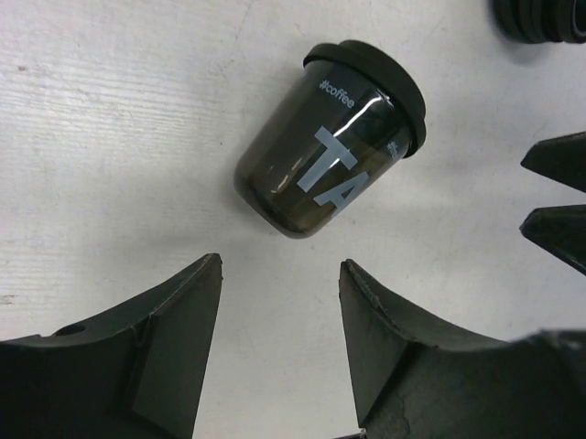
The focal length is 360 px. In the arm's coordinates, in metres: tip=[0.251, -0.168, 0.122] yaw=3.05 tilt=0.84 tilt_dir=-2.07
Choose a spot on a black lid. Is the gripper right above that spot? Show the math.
Black lid: pixel (359, 55)
Where the gripper would land: (223, 228)
Error right in the image ≈ 0.052 m
Error up in the image ≈ 0.097 m
Image right, in the arm's axes = (cos(yaw), sin(yaw)) = (cos(3.05), sin(3.05)) = (-0.996, 0.091)
Image up, in the arm's axes = (-sin(yaw), cos(yaw)) = (-0.091, -0.996)
Move = error right · image right + error up · image up = 0.052 · (-0.996, 0.091) + 0.097 · (-0.091, -0.996) = (-0.061, -0.092) m
Target = tip + move = (0.251, -0.168) + (-0.061, -0.092) = (0.190, -0.260) m
Distance to move = √((-0.061)² + (-0.092)²) = 0.110 m
Lined up (within 0.02 m)? 0.110 ≥ 0.02, so no
